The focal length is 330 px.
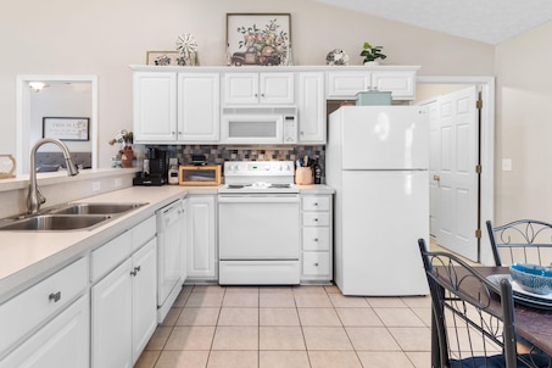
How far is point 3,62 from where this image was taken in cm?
343

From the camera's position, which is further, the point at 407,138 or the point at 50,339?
the point at 407,138

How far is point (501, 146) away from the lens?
356 cm

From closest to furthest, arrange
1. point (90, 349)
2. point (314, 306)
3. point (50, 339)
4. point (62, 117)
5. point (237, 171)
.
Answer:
point (50, 339) < point (90, 349) < point (314, 306) < point (237, 171) < point (62, 117)

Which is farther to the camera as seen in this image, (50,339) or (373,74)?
(373,74)

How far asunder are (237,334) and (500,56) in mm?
3789

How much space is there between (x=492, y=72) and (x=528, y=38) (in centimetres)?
51

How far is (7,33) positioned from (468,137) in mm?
5279

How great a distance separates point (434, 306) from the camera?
127 cm

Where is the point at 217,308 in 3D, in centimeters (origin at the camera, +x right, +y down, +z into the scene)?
(-48, 99, 271)

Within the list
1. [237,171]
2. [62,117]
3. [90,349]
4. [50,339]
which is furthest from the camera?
[62,117]

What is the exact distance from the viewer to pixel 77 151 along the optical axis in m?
5.61

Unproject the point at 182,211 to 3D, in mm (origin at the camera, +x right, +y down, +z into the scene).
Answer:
(-818, 225, 2831)

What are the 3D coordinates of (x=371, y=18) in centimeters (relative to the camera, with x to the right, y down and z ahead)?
(105, -184, 356)

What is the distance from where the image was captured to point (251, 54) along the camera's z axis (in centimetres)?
327

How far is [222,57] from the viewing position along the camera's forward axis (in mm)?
3552

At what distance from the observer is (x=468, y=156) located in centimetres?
373

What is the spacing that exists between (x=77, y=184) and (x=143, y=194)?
499 millimetres

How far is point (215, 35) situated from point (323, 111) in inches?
59.3

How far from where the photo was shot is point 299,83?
3.27 metres

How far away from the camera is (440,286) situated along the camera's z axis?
125 centimetres

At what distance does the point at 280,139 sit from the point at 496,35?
8.16 feet

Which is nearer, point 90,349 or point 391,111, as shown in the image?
point 90,349
